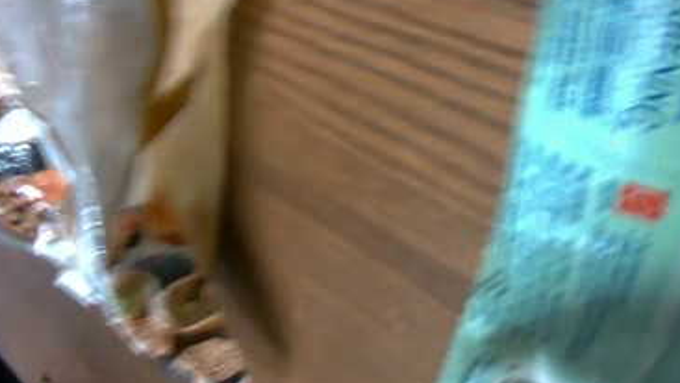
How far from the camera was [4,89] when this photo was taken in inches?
9.33

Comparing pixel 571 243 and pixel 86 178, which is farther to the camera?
pixel 86 178

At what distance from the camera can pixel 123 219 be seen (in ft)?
0.520

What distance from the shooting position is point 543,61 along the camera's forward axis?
96 millimetres

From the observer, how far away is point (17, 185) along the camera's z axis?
0.801ft

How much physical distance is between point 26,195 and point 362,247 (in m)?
0.155

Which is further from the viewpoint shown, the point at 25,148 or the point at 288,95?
the point at 25,148

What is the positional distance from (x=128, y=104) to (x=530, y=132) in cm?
8.9

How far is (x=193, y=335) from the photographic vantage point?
6.88 inches

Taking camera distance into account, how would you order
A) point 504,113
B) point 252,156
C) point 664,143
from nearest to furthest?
point 664,143 < point 504,113 < point 252,156

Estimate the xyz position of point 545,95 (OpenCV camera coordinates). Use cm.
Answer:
(3.3, -1.6, 9.4)

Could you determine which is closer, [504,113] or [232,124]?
[504,113]

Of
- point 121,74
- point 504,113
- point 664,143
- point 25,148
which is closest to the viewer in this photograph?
point 664,143

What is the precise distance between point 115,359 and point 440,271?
255mm

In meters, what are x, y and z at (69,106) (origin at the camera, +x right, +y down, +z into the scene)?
(-0.058, -0.018, 0.142)

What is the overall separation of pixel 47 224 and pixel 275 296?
10.5 centimetres

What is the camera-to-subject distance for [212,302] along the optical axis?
17.8 cm

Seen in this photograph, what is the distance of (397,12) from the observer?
12.0 centimetres

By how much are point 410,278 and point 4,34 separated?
0.149 metres

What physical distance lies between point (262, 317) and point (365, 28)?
0.356ft

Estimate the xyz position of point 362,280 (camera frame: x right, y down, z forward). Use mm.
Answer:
(6, 23, 155)

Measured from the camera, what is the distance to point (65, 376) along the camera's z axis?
1.408 ft

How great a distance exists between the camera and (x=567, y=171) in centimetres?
9.5
